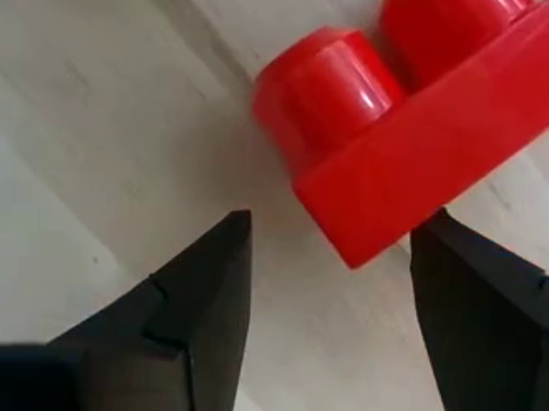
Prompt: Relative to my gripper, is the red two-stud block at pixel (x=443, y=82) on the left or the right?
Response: With the gripper as reference, the red two-stud block at pixel (x=443, y=82) sits to the right.

